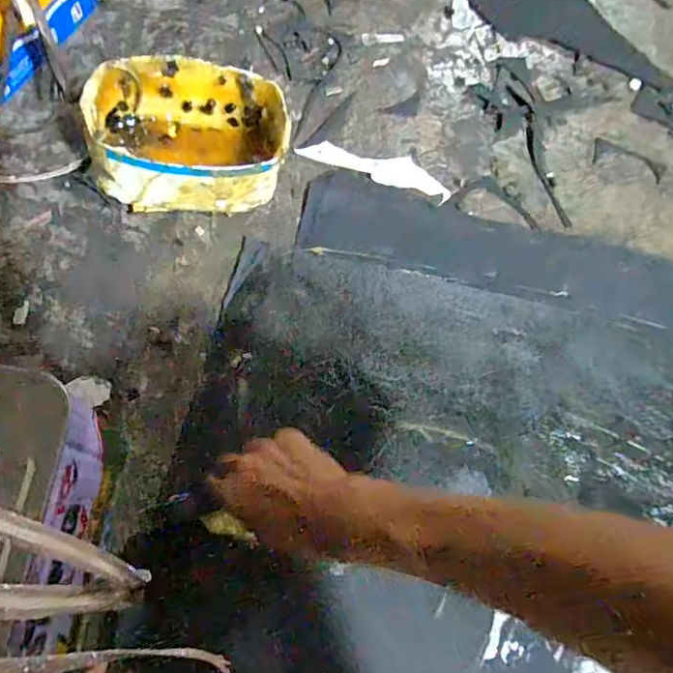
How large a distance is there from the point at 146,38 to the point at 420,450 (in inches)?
22.66

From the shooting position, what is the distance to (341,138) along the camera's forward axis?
2.145ft

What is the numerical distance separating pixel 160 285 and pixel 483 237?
36.2 cm

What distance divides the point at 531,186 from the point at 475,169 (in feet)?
0.216

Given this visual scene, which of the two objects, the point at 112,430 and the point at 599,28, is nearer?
the point at 112,430

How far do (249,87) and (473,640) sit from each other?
1.843 feet

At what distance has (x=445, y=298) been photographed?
600 millimetres

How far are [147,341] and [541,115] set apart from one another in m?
0.549

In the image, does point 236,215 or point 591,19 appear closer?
point 236,215

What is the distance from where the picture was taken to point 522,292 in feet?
2.008

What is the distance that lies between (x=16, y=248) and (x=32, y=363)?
132mm

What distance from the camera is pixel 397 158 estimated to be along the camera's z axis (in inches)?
25.95

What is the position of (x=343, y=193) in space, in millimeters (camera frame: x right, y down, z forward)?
(4, -165, 626)

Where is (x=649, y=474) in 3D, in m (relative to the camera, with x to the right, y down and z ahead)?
(0.287, 0.128, 0.563)

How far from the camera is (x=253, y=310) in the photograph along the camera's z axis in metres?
0.567

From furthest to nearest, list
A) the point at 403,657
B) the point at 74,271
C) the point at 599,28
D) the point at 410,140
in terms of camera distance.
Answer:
the point at 599,28
the point at 410,140
the point at 74,271
the point at 403,657

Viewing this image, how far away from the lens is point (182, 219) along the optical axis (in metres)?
0.585

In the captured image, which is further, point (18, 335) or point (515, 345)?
point (515, 345)

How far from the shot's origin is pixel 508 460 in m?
0.544

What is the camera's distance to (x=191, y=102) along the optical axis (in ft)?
1.877

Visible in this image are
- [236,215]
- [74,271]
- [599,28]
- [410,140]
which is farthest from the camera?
[599,28]

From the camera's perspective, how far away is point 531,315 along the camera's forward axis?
60.0cm

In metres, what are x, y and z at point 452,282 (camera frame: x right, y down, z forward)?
(0.119, -0.060, 0.608)
